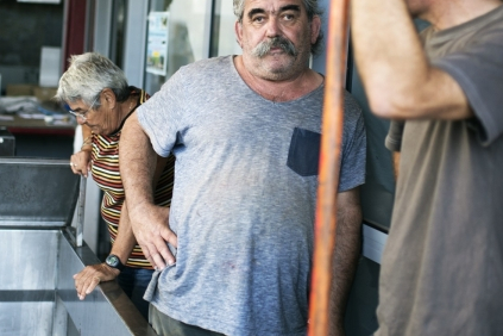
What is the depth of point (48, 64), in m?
7.559
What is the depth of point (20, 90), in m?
7.426
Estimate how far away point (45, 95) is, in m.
7.422
